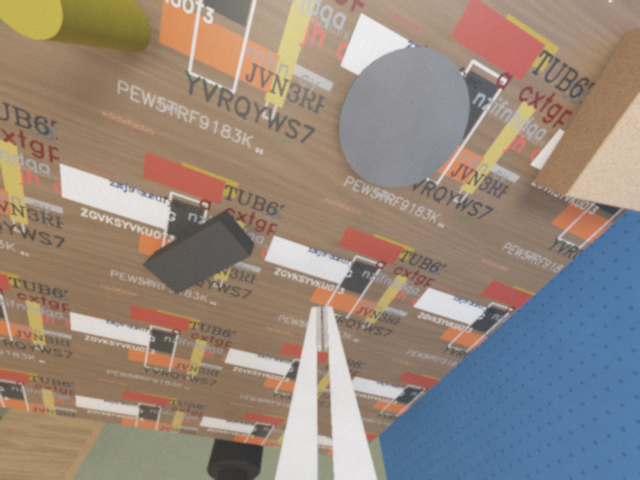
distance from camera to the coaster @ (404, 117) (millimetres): 187
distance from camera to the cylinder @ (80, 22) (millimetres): 113
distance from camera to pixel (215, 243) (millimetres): 216
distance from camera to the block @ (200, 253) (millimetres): 221
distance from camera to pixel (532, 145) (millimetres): 204
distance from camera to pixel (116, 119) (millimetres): 185
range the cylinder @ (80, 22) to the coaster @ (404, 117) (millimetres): 176
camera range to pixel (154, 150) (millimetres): 197
